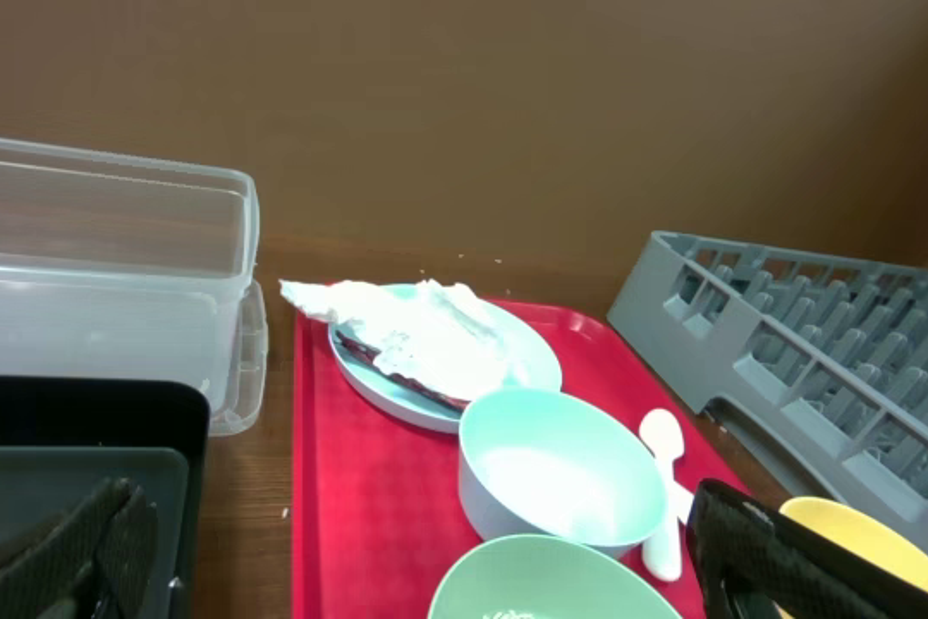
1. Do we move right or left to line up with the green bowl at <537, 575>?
right
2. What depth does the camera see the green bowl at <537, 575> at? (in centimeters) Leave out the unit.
25.9
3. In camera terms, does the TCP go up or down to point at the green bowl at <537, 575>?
down
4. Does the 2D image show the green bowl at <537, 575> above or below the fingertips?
below
